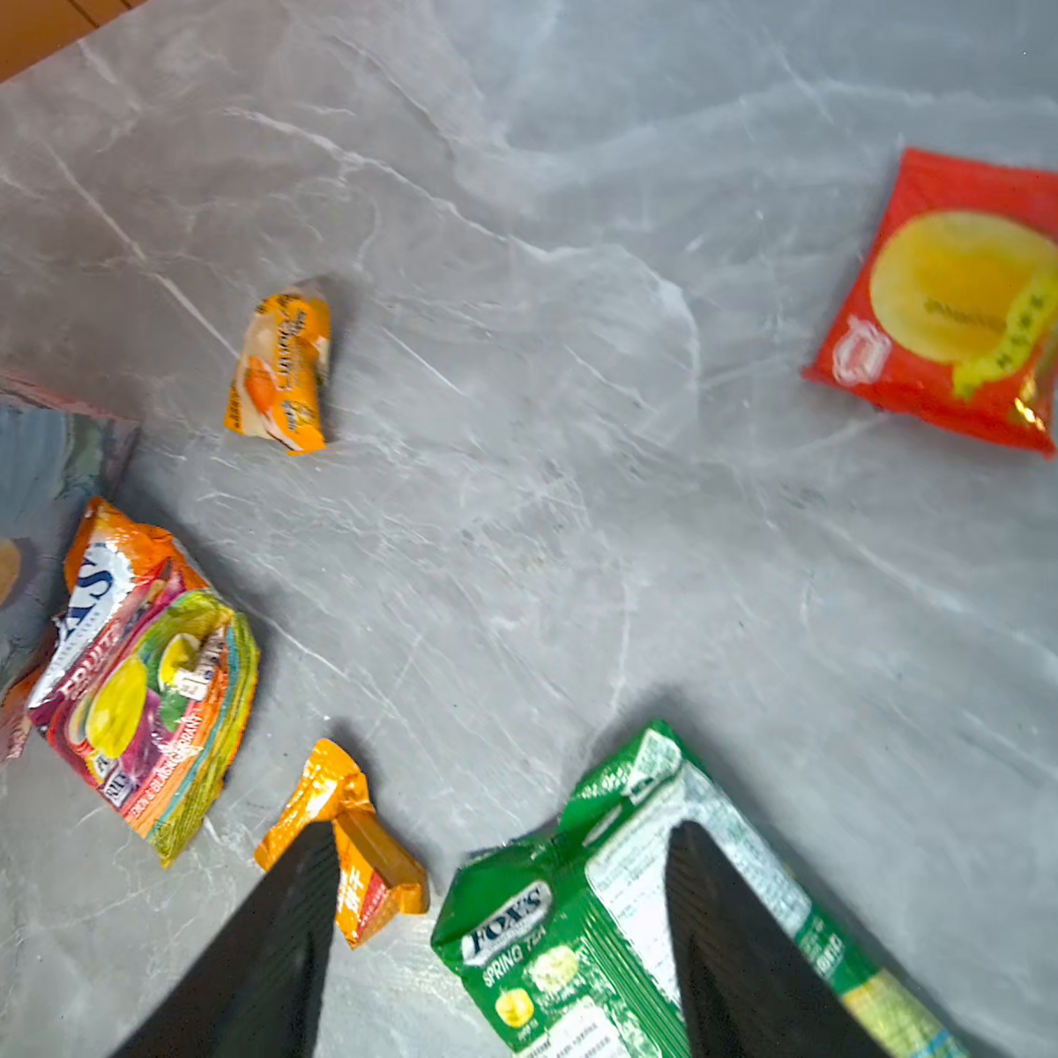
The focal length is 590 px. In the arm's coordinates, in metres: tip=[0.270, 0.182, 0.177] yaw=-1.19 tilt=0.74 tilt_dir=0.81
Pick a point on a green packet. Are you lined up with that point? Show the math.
Green packet: pixel (551, 935)
Where the gripper would land, going straight down: (638, 734)
Gap right in the image ≈ -0.033 m
Gap up in the image ≈ -0.066 m
Image right, in the arm's axes = (cos(yaw), sin(yaw)) = (cos(-1.19), sin(-1.19)) = (0.372, -0.928)
Image up, in the arm's axes = (-sin(yaw), cos(yaw)) = (0.928, 0.372)
Move = gap right × image right + gap up × image up = -0.033 × (0.372, -0.928) + (-0.066) × (0.928, 0.372) = (-0.074, 0.006) m
New position = tip + move = (0.270, 0.182) + (-0.074, 0.006) = (0.196, 0.188) m
Length of the move = √((-0.074)² + 0.006²) = 0.074 m
Lined up (within 0.02 m)? 0.074 ≥ 0.02, so no
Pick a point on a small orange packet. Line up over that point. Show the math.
Small orange packet: pixel (269, 406)
Where the gripper would land, going straight down: (638, 734)
Gap right in the image ≈ -0.185 m
Gap up in the image ≈ 0.146 m
Image right, in the arm's axes = (cos(yaw), sin(yaw)) = (cos(-1.19), sin(-1.19)) = (0.372, -0.928)
Image up, in the arm's axes = (-sin(yaw), cos(yaw)) = (0.928, 0.372)
Move = gap right × image right + gap up × image up = -0.185 × (0.372, -0.928) + 0.146 × (0.928, 0.372) = (0.067, 0.226) m
New position = tip + move = (0.270, 0.182) + (0.067, 0.226) = (0.337, 0.408) m
Length of the move = √(0.067² + 0.226²) = 0.236 m
Lined up before the move (within 0.02 m)? 0.236 ≥ 0.02, so no
